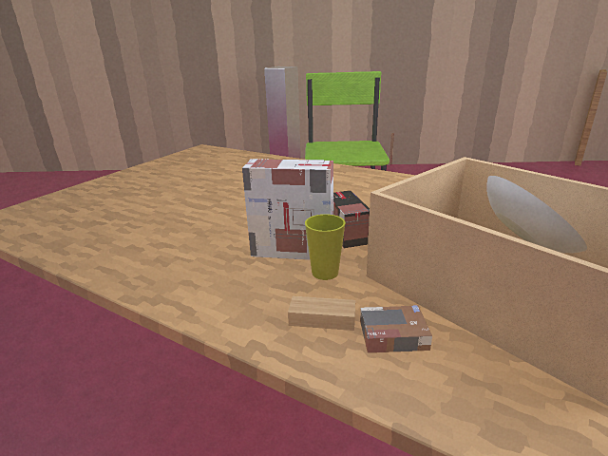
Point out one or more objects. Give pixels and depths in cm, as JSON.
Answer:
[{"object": "bowl", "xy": [532, 218], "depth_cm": 60.0}, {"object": "box", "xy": [285, 203], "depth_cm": 77.3}]

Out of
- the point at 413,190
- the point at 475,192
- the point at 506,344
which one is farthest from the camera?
the point at 475,192

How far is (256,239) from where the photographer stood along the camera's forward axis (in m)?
0.818

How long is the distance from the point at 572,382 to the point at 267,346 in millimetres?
407

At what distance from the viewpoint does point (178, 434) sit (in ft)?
3.898

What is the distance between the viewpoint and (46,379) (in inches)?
54.90

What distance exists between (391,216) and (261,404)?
0.889 m

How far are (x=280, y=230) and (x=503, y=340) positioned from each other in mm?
431

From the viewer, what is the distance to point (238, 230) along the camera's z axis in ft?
3.127

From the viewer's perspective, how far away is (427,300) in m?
0.662

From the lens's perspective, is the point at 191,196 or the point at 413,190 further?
the point at 191,196

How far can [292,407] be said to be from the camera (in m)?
1.265

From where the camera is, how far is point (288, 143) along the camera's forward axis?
2.814 m

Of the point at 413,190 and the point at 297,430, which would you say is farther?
the point at 297,430

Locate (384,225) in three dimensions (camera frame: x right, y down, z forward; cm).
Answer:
(13.7, -0.4, 68.4)

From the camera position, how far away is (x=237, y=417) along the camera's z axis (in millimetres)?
1236

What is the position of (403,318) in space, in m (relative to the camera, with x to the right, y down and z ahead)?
(0.149, 0.136, 0.603)

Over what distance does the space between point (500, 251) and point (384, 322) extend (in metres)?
0.189
